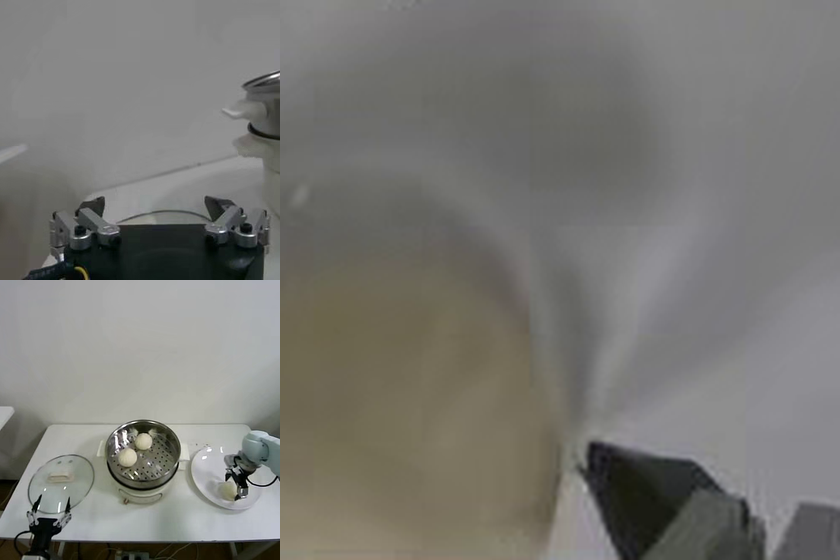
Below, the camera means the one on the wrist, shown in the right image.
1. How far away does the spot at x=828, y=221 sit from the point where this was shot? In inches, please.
10.0
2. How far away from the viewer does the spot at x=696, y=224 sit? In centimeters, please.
25.0
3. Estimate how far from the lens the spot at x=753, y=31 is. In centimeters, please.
24.4
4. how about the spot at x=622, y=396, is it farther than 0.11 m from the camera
yes
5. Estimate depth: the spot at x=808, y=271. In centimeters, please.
25.6
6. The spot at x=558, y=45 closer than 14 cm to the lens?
no
